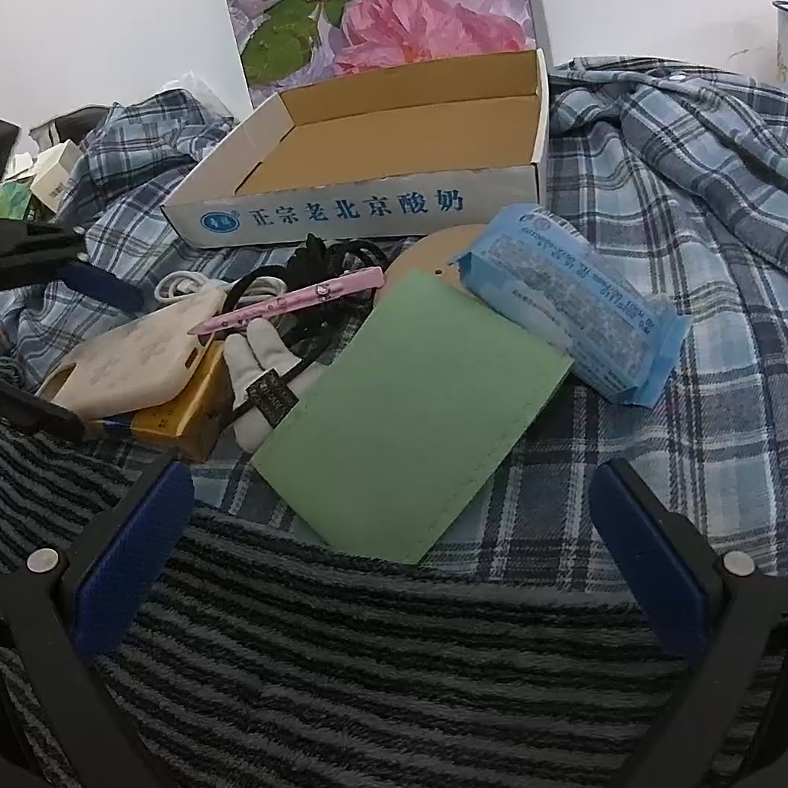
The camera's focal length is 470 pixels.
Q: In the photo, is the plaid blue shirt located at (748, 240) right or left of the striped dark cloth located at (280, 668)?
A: right
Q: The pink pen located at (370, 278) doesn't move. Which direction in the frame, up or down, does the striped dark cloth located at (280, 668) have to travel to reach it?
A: up
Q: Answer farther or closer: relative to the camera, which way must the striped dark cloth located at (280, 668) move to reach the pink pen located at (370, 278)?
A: farther
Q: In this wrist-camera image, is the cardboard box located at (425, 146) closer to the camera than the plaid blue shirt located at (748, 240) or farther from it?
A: farther
